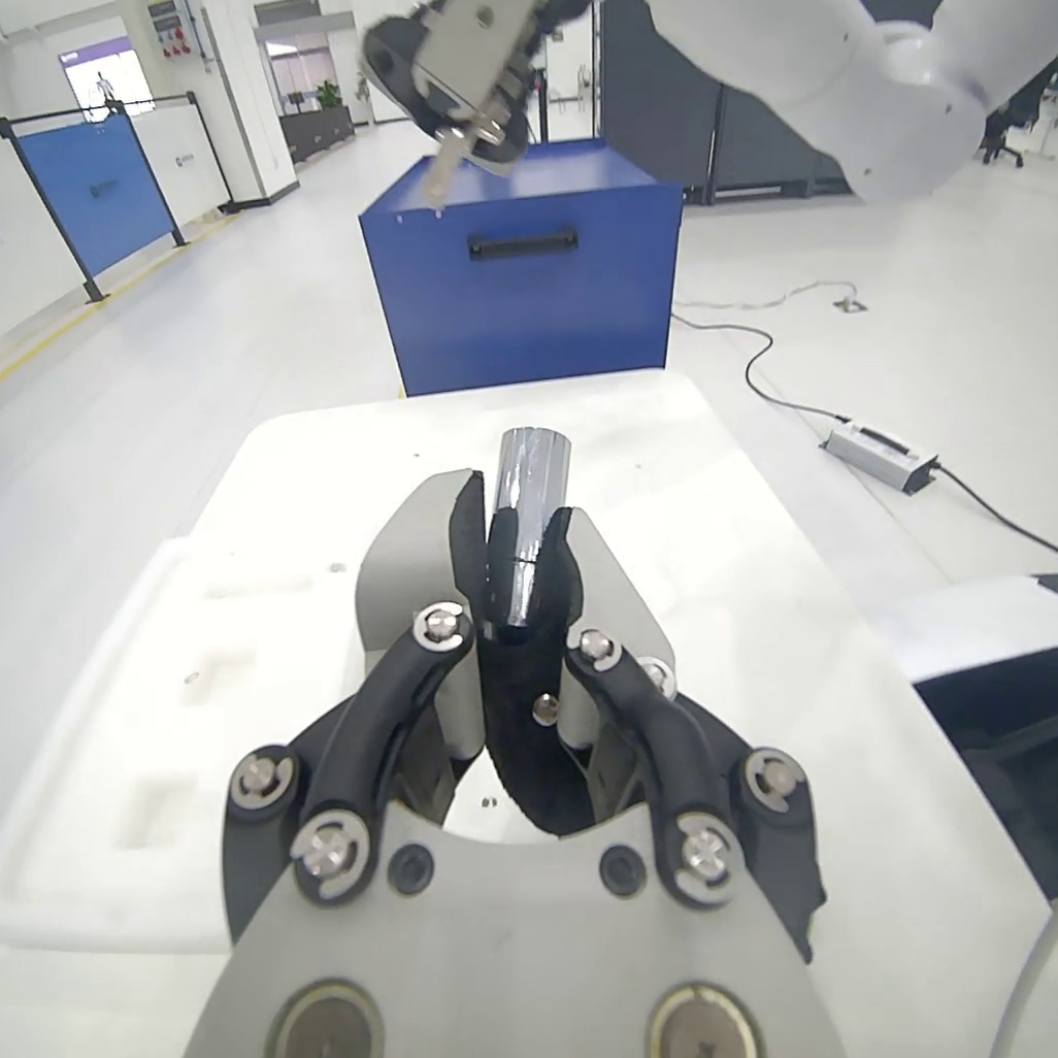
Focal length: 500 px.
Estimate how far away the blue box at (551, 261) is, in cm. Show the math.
Physical size ≈ 40.3 cm
Edge pixels: (375, 282), (677, 247)
Apparent size = √((677 - 375)² + (282 - 247)²) = 304 px
Distance = focal length × physical size / apparent size = 500 × 40.3 / 304 = 66.3 cm
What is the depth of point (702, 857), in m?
0.059
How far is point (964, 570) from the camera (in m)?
1.104
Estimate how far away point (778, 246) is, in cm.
286.9
